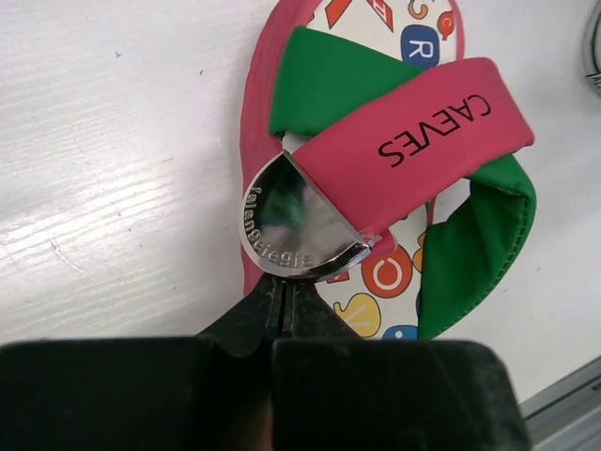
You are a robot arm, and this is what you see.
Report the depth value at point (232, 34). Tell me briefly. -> That's 0.185m.
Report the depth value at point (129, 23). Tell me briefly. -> That's 0.171m.
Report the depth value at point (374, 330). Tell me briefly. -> That's 0.166m.
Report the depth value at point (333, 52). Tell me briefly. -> That's 0.148m.
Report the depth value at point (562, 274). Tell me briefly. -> That's 0.249m.
